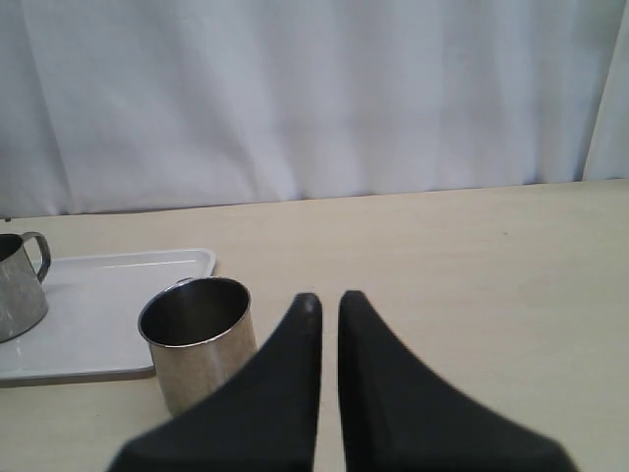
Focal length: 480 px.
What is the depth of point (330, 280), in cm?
52.1
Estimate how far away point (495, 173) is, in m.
0.698
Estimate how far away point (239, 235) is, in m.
0.638
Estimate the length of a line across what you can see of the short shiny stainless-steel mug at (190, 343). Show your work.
Actual size: about 7.2 cm
Edges: (153, 357), (251, 321)
Size in pixels = sqrt((251 - 153)^2 + (357 - 321)^2) = 104 px
